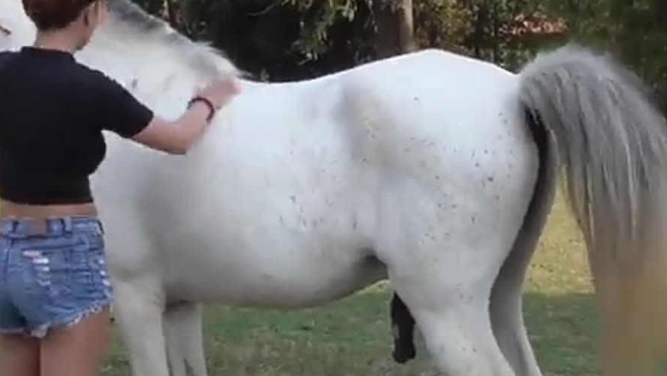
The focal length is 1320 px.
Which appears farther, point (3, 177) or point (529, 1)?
point (529, 1)

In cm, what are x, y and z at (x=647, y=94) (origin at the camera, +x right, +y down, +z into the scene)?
(92, -27, 391)

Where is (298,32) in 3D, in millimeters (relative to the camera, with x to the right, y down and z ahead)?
(-730, -3182, 27190)

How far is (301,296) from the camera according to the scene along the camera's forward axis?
4.06 metres

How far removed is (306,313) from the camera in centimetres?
777

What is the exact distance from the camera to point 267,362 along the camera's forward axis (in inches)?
257

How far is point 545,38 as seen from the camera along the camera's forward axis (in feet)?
95.7

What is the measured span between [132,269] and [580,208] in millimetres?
1395

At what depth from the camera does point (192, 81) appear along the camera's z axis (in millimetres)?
4378

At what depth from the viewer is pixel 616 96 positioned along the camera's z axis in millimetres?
3820

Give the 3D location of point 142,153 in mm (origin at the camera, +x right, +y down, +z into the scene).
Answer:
(-599, -108, 4132)

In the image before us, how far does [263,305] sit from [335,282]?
277mm

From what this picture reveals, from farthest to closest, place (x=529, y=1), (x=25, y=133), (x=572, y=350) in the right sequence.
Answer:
(x=529, y=1) → (x=572, y=350) → (x=25, y=133)

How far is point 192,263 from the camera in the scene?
162 inches

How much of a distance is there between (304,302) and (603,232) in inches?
37.0

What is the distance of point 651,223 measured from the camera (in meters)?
3.79

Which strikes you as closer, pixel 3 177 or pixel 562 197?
pixel 3 177

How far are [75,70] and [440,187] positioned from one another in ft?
3.79

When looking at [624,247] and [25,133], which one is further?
[624,247]

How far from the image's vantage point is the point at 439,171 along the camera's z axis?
149 inches

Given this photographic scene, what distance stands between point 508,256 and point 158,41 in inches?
54.0

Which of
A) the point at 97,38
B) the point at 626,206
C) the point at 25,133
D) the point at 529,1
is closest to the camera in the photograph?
the point at 25,133

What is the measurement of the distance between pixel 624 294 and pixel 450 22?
24679 millimetres
